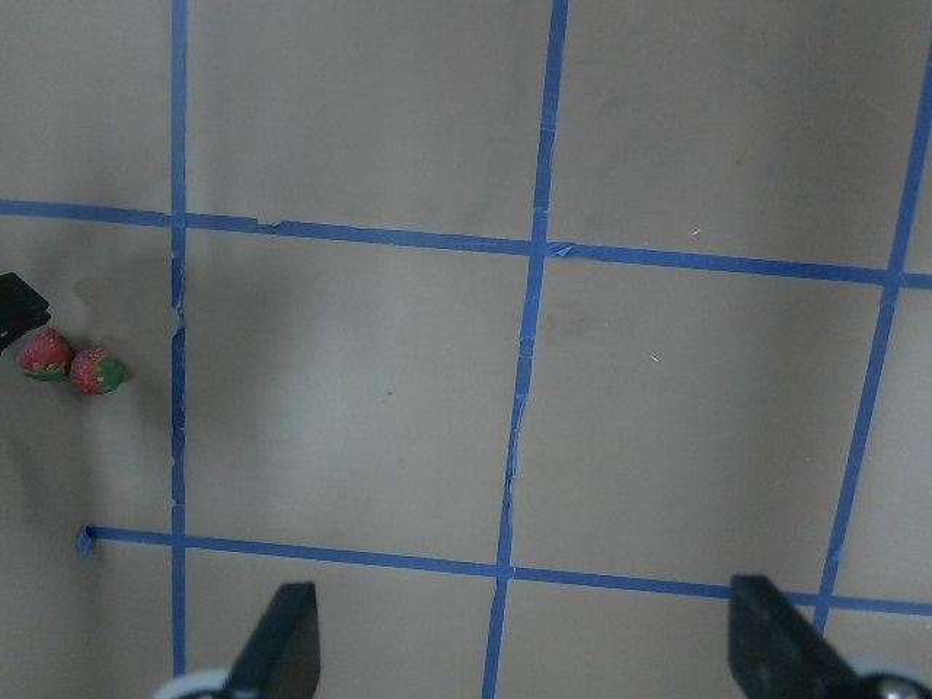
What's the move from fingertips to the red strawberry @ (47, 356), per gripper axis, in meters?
To touch the red strawberry @ (47, 356), the robot must shift its gripper 0.300 m left, 0.024 m up and 0.297 m forward.
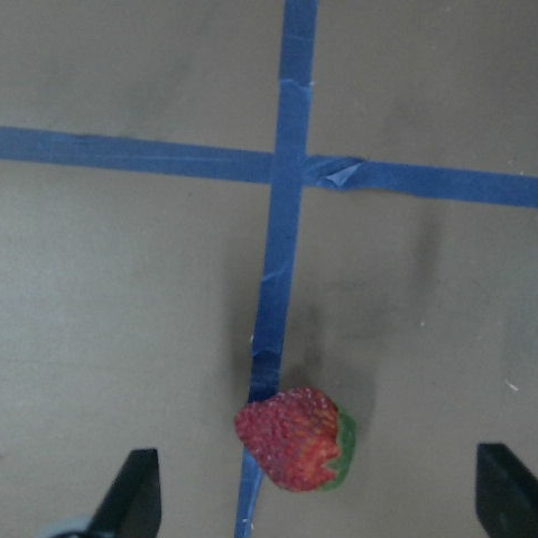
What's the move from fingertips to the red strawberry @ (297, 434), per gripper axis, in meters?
To touch the red strawberry @ (297, 434), the robot must shift its gripper 0.005 m left, 0.007 m up and 0.001 m forward.
